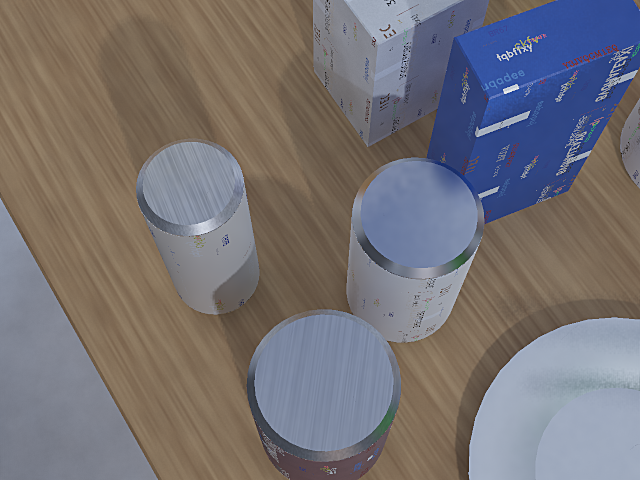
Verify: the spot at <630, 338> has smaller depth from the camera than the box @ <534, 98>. No
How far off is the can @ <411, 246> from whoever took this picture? 45.7 cm
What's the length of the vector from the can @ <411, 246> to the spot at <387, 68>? 12.7 cm
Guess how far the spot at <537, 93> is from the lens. 44.4 cm
